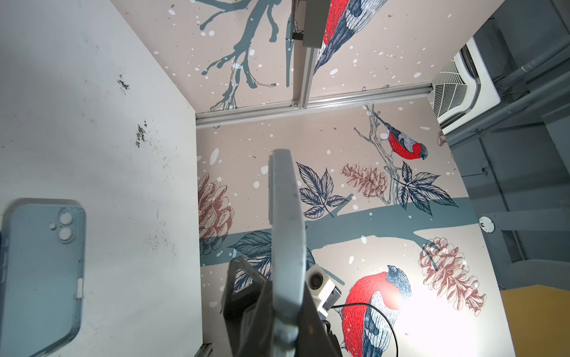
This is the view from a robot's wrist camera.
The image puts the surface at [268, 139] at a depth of 788 mm.
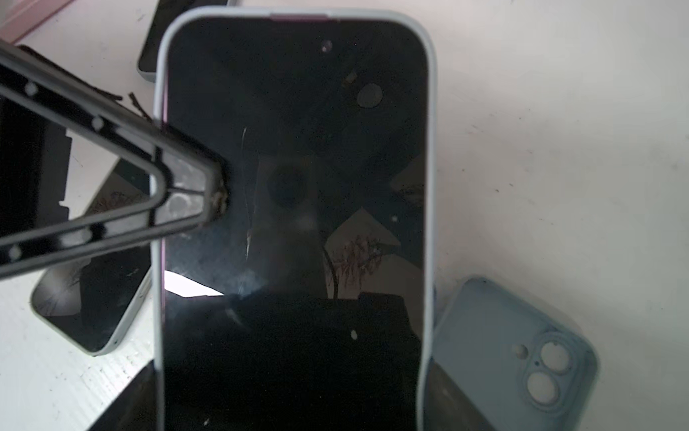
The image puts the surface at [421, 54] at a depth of 93 mm.
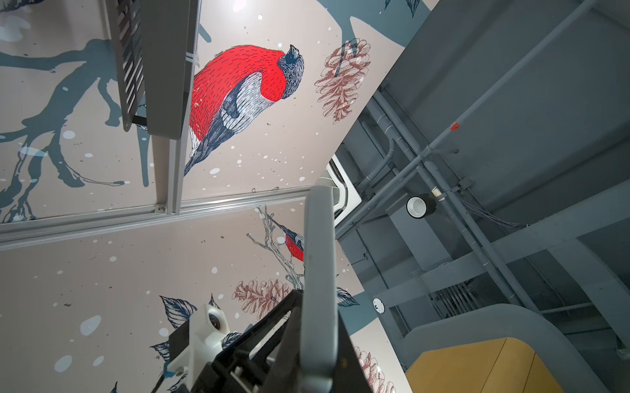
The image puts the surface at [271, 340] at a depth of 204 mm.
